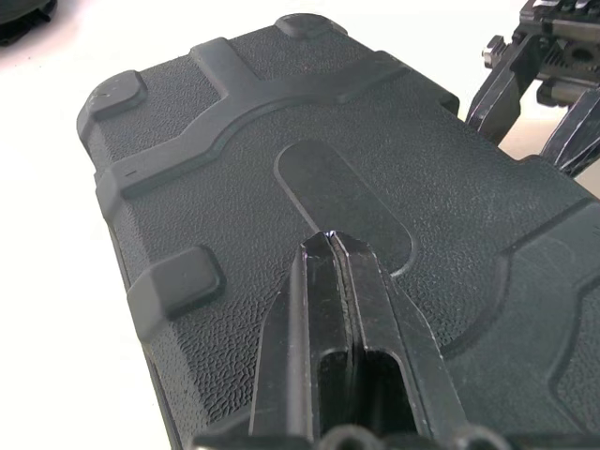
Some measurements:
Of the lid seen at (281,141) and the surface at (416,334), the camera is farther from the lid seen at (281,141).
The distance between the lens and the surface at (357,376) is 2.4 inches.
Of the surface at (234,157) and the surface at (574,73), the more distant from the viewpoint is the surface at (574,73).
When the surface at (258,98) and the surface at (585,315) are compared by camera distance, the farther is the surface at (258,98).
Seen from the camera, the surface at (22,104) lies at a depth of 9.9 inches.
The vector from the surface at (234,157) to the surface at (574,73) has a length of 5.9 inches.
